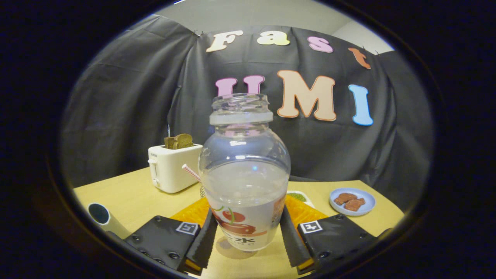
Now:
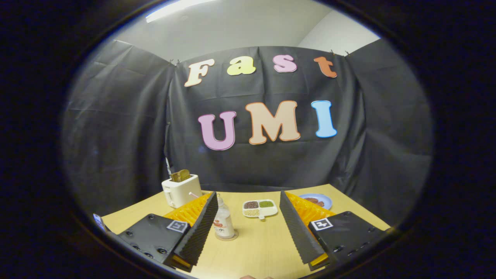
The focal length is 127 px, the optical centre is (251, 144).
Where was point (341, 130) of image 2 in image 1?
[377, 121]
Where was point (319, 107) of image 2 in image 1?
[356, 92]
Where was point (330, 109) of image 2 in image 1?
[367, 96]
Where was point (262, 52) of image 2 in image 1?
[296, 31]
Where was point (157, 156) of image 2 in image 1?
[157, 121]
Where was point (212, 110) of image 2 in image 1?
[235, 74]
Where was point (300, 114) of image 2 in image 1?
[336, 95]
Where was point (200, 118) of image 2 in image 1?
[218, 82]
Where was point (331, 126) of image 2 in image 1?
[368, 114]
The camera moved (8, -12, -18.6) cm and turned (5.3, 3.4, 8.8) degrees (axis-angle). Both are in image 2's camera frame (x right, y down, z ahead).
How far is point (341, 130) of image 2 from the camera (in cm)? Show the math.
Same point in image 1: (377, 121)
Lens distortion: too large to triangulate
Estimated depth ≈ 70.9 cm
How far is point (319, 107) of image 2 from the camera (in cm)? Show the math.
Same point in image 1: (356, 92)
Lens distortion: too large to triangulate
Estimated depth ≈ 76.2 cm
